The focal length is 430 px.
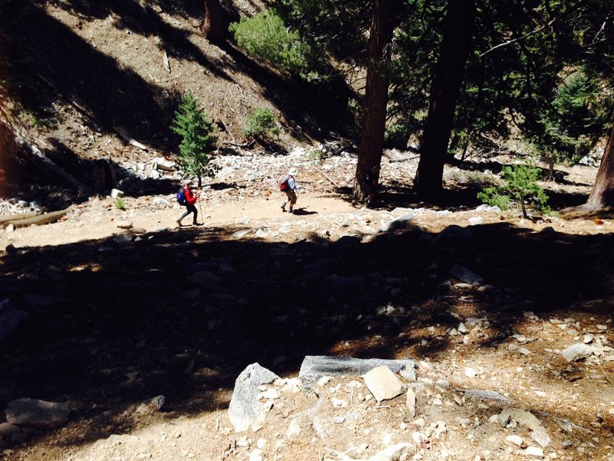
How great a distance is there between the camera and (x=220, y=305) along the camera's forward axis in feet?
18.6

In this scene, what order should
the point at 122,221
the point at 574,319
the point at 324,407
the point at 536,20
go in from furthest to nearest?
the point at 536,20
the point at 122,221
the point at 574,319
the point at 324,407

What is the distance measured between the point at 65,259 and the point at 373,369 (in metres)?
6.74

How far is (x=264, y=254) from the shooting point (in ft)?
24.9

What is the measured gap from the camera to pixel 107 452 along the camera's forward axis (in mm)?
3068

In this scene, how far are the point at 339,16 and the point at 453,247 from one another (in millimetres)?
8835

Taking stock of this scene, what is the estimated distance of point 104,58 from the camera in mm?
21375

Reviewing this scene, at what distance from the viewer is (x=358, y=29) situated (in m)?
13.1

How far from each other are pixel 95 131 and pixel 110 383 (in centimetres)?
1718

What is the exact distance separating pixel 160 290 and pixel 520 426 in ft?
16.0

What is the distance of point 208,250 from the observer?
8133 millimetres

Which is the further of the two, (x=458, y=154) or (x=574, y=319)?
(x=458, y=154)

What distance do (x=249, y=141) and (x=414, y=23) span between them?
10.9 meters

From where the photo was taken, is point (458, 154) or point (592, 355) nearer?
point (592, 355)

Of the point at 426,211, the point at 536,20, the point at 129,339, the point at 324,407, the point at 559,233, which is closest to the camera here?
the point at 324,407

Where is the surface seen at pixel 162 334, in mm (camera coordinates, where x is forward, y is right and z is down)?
(5062, -1699, 1222)

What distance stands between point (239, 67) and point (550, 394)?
2569 centimetres

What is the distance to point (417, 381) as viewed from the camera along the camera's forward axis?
336 cm

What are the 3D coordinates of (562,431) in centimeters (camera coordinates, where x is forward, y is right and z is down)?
(267, 159, 124)

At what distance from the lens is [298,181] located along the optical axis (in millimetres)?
16594

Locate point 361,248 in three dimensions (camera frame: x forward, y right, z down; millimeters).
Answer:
(7223, 920, 302)

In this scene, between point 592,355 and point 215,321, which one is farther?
point 215,321

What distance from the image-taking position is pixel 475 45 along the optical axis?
15008 millimetres
